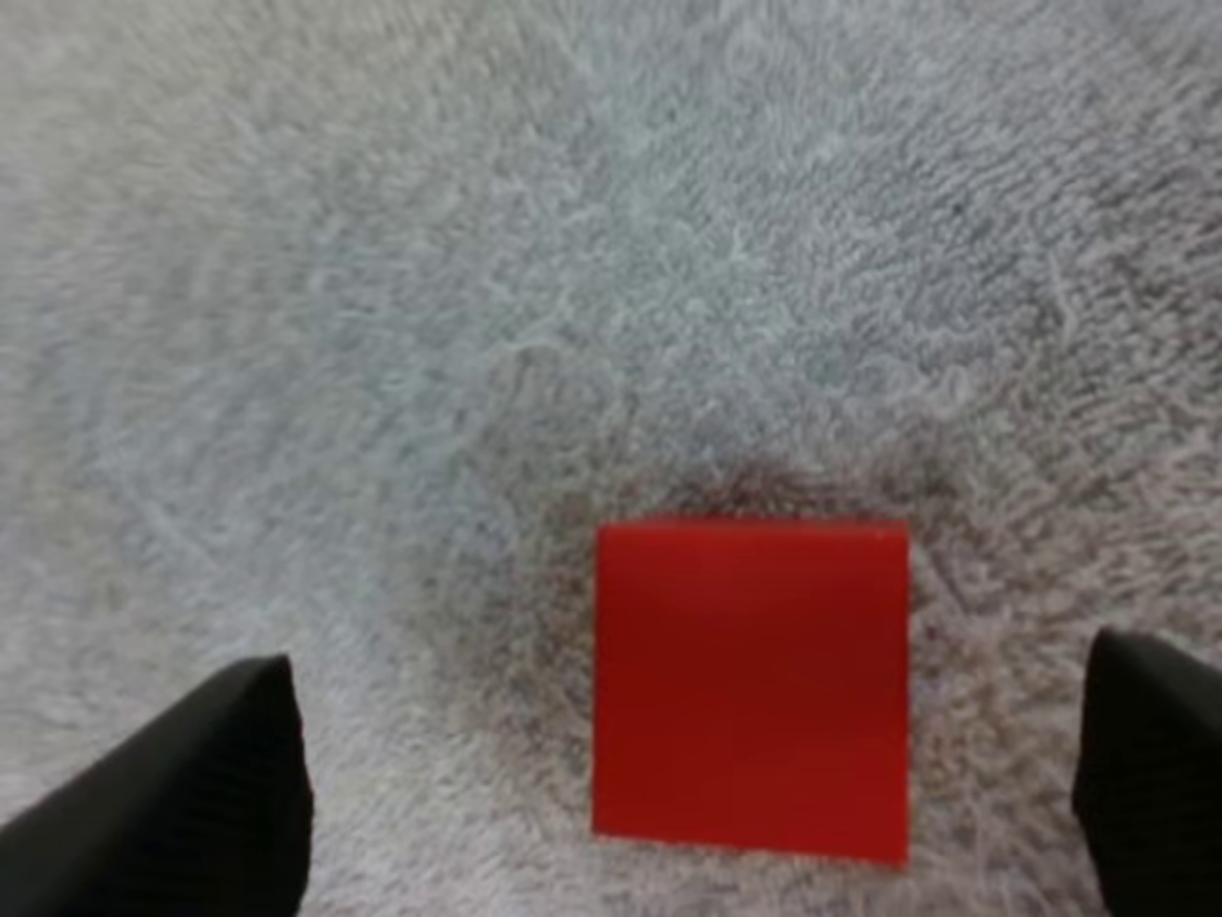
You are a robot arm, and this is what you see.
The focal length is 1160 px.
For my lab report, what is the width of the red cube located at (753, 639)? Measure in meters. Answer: 0.035 m wide.
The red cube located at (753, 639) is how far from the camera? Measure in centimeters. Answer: I'd estimate 13.3 cm.
